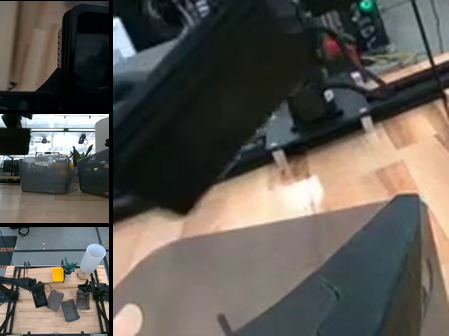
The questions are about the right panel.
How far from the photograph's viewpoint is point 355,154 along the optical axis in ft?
2.24

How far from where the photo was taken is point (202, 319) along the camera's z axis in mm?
507

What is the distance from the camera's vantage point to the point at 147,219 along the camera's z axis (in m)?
0.74

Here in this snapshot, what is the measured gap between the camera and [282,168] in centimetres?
72.9

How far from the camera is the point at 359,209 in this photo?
0.57m

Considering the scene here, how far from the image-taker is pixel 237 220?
0.64m

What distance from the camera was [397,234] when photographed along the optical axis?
8.8 centimetres

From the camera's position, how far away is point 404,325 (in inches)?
2.99

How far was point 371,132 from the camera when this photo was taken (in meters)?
0.72

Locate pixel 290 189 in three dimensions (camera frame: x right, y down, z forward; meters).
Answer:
(0.013, 0.021, 0.664)

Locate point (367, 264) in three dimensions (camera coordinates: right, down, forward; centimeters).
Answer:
(1.1, 1.2, 7.9)
